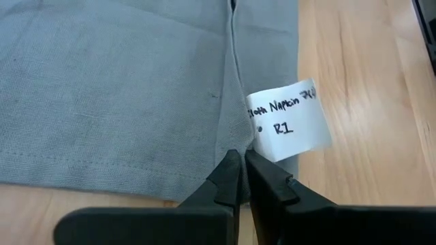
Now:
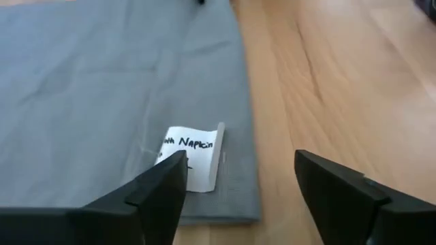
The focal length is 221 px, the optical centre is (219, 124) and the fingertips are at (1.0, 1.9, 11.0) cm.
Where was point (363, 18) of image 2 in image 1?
[391, 44]
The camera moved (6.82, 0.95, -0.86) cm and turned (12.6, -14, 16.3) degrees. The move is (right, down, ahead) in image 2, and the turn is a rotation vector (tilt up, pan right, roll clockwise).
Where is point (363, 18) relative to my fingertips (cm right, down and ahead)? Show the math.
In image 1: (391, 44)
Lens distortion: small
Corrected for the turn = (391, 44) rotated by (-12.6, 14, -16.3) degrees = (446, 24)
Parallax in x = 446 - 363 = 83 px
Pixels from centre = 446 - 219 = 227 px
Depth = (focal length * move right - pixels from centre * move ahead) / parallax = (221 * 6.82 - 227 * (-0.86)) / 83 = (1507.22 - (-195.22)) / 83 = 1702.44 / 83 = 20.5 cm
Right of the camera: about 13.5 cm
Down from the camera: about -10.0 cm
Offset = (right, down, depth) - fingertips = (13.5, -10.0, 20.5) - (1.0, 1.9, 11.0) = (12.5, -11.9, 9.5) cm
Between the fingers? no
